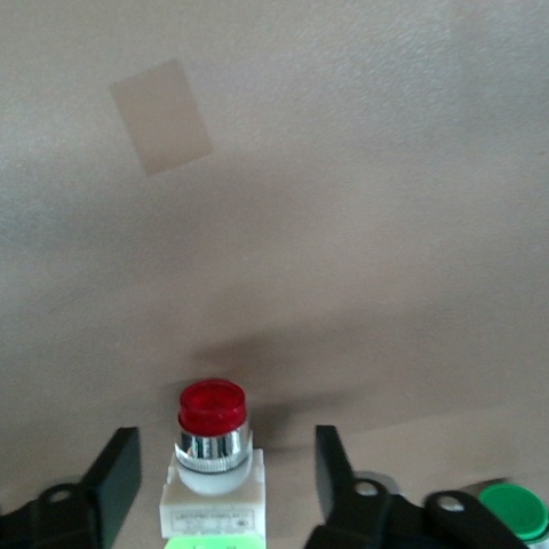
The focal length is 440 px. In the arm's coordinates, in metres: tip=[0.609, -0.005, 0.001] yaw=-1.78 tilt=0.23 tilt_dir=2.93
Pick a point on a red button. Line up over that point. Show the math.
Red button: pixel (213, 411)
Where the gripper would land: (228, 447)
Offset right in the picture ≈ -0.004 m
Offset up in the picture ≈ 0.023 m
Picture right, in the arm's axes = (cos(yaw), sin(yaw)) = (cos(-1.78), sin(-1.78)) = (-0.208, -0.978)
Picture up, in the arm's axes = (-sin(yaw), cos(yaw)) = (0.978, -0.208)
Move = offset right × picture right + offset up × picture up = -0.004 × (-0.208, -0.978) + 0.023 × (0.978, -0.208) = (0.023, -0.001) m
Goal = tip + move = (0.609, -0.005) + (0.023, -0.001) = (0.632, -0.006) m
Distance to move = √(0.023² + (-0.001)²) = 0.023 m
Lined up already (within 0.02 m)? 0.023 ≥ 0.02, so no
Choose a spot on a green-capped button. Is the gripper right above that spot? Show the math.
Green-capped button: pixel (516, 506)
Where the gripper would land: (228, 447)
Offset right in the picture ≈ 0.112 m
Offset up in the picture ≈ -0.029 m
Picture right, in the arm's axes = (cos(yaw), sin(yaw)) = (cos(-1.78), sin(-1.78)) = (-0.208, -0.978)
Picture up, in the arm's axes = (-sin(yaw), cos(yaw)) = (0.978, -0.208)
Move = offset right × picture right + offset up × picture up = 0.112 × (-0.208, -0.978) + (-0.029) × (0.978, -0.208) = (-0.052, -0.104) m
Goal = tip + move = (0.609, -0.005) + (-0.052, -0.104) = (0.557, -0.109) m
Distance to move = √((-0.052)² + (-0.104)²) = 0.116 m
Lined up (within 0.02 m)? 0.116 ≥ 0.02, so no
